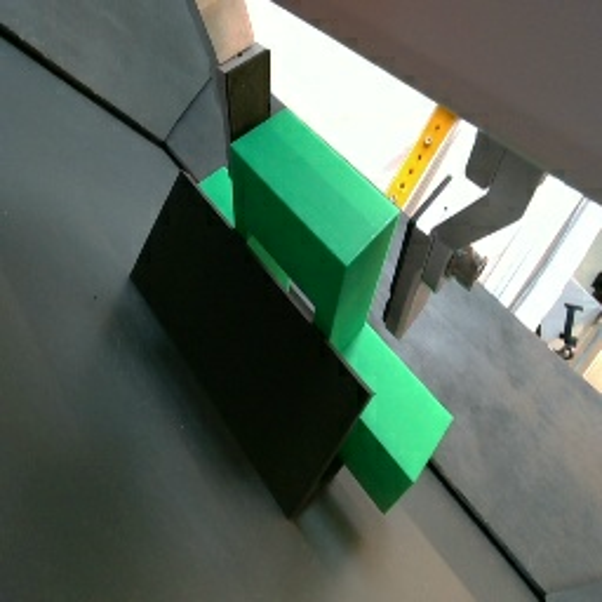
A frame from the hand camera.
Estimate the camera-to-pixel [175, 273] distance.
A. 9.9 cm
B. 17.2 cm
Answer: B
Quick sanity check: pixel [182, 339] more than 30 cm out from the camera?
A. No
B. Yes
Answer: A
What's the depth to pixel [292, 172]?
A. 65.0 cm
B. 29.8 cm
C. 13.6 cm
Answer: C
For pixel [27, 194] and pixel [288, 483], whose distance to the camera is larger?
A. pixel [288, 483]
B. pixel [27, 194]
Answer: B
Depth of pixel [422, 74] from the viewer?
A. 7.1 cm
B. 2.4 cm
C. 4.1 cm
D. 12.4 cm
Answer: A
